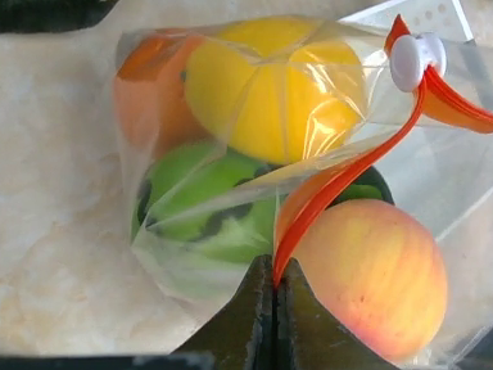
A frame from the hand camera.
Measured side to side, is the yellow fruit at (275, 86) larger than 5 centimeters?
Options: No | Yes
Yes
